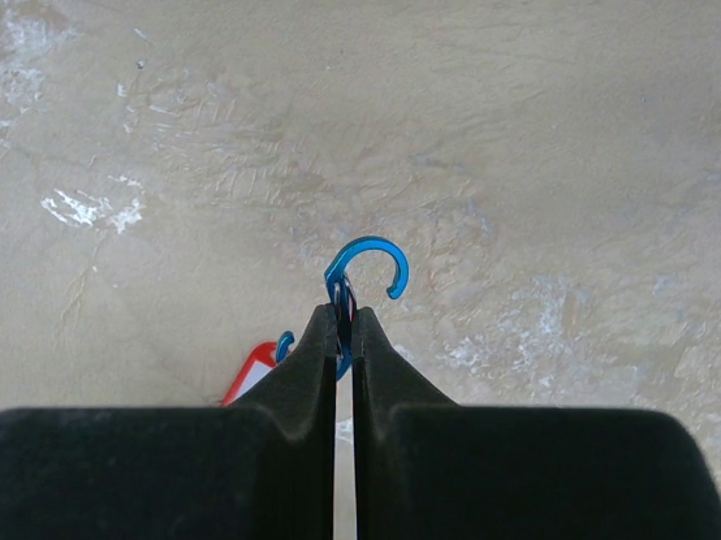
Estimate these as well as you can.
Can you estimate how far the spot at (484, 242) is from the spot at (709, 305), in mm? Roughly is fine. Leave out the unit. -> 111
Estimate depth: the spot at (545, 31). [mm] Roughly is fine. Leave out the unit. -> 218
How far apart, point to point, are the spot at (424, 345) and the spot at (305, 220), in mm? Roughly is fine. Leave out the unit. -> 81
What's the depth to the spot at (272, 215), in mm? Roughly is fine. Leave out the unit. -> 231
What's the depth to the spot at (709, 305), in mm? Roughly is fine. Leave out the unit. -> 240
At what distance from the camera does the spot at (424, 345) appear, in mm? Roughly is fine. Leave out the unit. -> 243
